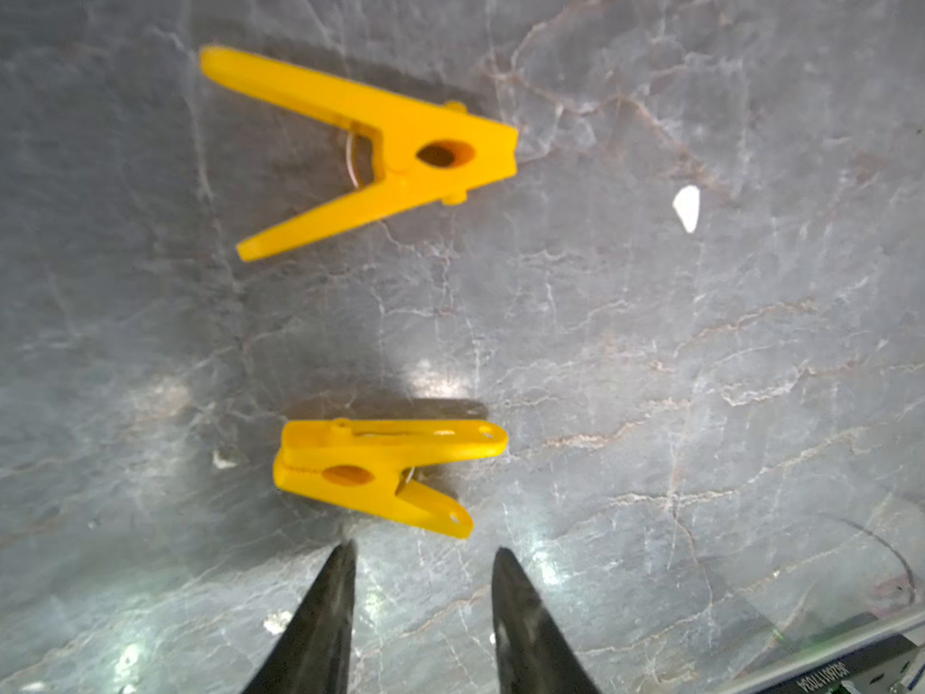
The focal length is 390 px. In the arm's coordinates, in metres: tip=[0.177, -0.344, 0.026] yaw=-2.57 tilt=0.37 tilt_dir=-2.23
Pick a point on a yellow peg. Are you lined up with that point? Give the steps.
Yellow peg: pixel (347, 464)
Going straight down, the gripper lands at: (401, 518)
Gap right in the picture ≈ -0.015 m
Gap up in the picture ≈ 0.029 m
Picture right, in the arm's axes = (cos(yaw), sin(yaw)) = (cos(-2.57), sin(-2.57)) = (-0.841, -0.541)
Picture up, in the arm's axes = (-sin(yaw), cos(yaw)) = (0.541, -0.841)
Move = gap right · picture right + gap up · picture up = -0.015 · (-0.841, -0.541) + 0.029 · (0.541, -0.841) = (0.028, -0.016) m
New position = tip + move = (0.177, -0.344) + (0.028, -0.016) = (0.205, -0.360) m
Distance to move = √(0.028² + (-0.016)²) = 0.032 m
Lined up (within 0.02 m)? 0.032 ≥ 0.02, so no
